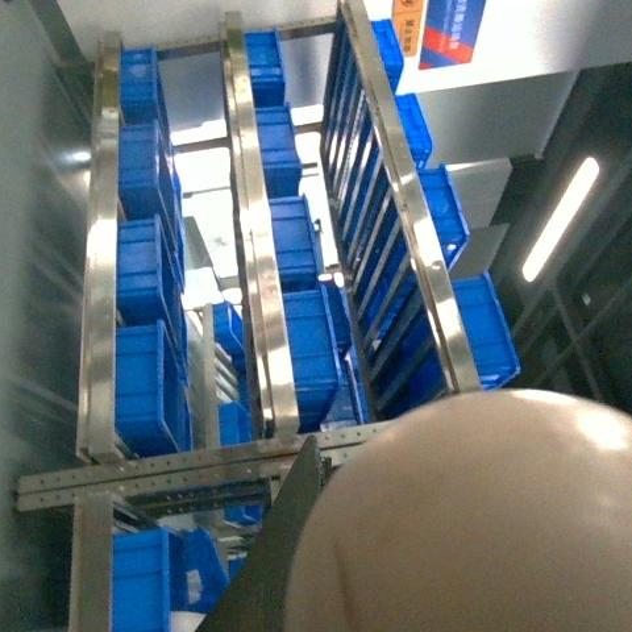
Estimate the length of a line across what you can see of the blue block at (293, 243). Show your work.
Actual size ≈ 14.8 cm
Edge pixels: (276, 246), (318, 240)
Apparent size = sqrt((318 - 276)^2 + (246 - 240)^2) = 42 px
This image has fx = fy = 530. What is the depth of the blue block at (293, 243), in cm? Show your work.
Depth = focal length * actual size / apparent size = 530 * 14.8 / 42 = 186.8 cm
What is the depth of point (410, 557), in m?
0.073
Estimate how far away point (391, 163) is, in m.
1.946
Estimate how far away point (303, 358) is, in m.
1.670
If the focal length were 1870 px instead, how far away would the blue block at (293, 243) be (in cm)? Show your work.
Depth = focal length * actual size / apparent size = 1870 * 14.8 / 42 = 659.0 cm
